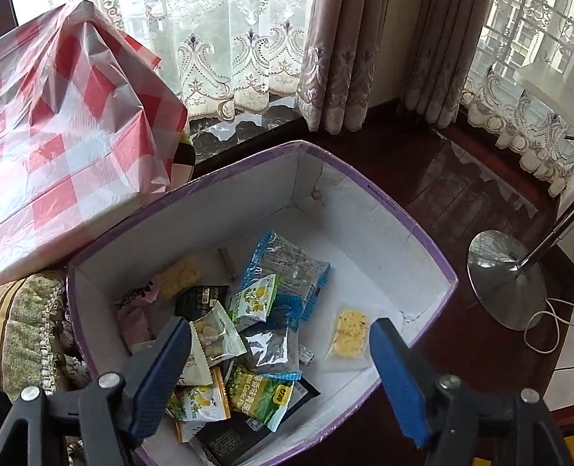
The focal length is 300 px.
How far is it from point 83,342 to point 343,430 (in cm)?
73.1

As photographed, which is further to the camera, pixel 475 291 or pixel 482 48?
pixel 482 48

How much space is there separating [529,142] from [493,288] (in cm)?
79.2

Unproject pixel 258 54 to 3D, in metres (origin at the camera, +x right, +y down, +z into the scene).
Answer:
(-0.100, -0.648, 0.951)

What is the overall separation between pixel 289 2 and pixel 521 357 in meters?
1.54

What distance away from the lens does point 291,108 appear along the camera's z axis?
1.23 metres

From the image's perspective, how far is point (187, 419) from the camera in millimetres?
229

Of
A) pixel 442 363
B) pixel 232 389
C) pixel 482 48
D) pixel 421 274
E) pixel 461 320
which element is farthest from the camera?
pixel 482 48

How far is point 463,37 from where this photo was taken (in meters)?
0.94

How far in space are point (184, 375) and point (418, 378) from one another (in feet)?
0.81

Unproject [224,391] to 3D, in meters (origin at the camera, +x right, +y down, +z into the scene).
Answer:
(-0.059, 0.150, 0.252)

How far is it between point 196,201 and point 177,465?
262mm

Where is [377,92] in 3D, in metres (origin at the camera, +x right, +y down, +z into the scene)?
(0.436, -0.673, 1.283)

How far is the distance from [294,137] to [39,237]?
1.13 m

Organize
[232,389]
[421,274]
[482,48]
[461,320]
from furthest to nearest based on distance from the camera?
[482,48] > [461,320] > [421,274] > [232,389]

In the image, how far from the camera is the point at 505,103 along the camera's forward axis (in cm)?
107.3

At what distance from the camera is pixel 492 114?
45.75 inches

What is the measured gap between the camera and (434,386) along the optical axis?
0.233 feet

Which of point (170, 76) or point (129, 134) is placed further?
point (170, 76)

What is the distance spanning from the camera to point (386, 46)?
3.431 ft

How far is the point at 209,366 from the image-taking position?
26.9cm

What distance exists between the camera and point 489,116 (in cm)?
118.3

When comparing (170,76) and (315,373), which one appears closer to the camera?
(315,373)
